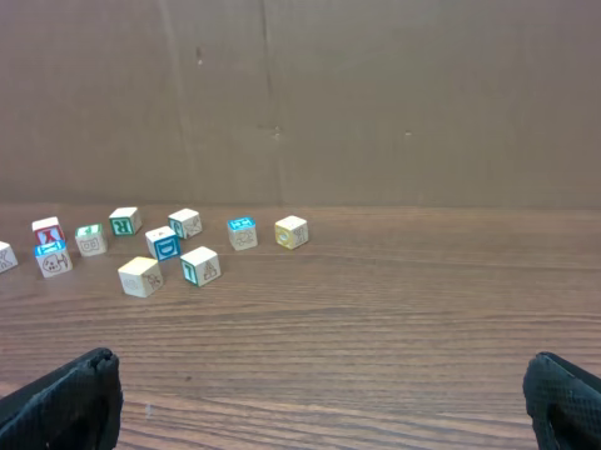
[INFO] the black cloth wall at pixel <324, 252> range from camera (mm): black cloth wall not visible
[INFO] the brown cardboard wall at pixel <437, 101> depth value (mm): 549
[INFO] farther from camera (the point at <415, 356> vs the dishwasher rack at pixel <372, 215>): can't see any dishwasher rack
